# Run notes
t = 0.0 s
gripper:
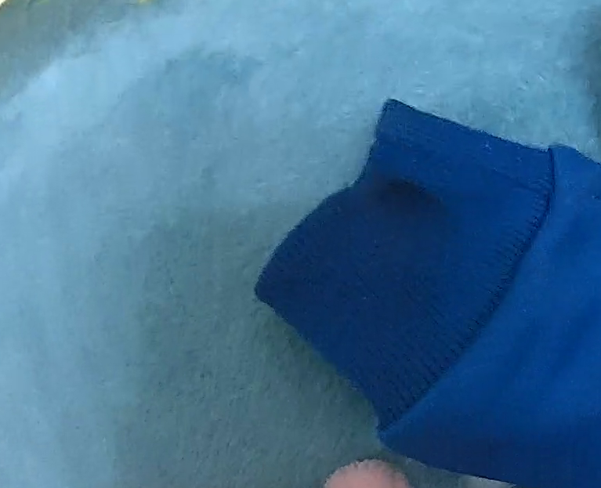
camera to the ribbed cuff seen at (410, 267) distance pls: 9.8 cm
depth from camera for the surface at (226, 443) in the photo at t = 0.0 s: 10.5 cm
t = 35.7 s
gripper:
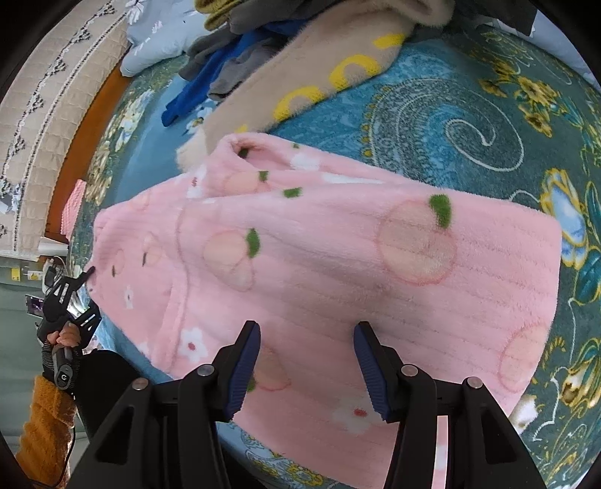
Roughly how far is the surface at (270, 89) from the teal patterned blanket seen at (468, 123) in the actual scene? 19.9 cm
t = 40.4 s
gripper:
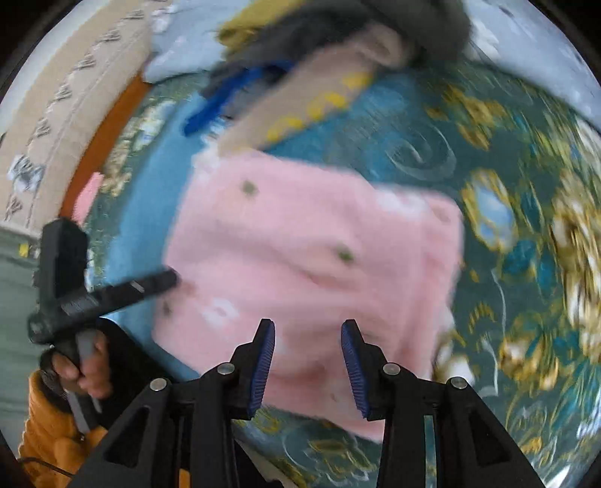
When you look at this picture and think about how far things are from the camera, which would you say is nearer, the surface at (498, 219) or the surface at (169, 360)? the surface at (498, 219)
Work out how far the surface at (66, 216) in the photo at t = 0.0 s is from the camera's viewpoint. 13.7 cm
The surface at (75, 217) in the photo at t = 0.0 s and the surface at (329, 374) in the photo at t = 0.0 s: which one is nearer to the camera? the surface at (329, 374) in the photo at t = 0.0 s
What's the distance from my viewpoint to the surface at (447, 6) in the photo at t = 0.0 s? 12.7 cm
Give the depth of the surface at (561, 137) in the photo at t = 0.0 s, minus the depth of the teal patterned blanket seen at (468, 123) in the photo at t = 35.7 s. -2.5 cm
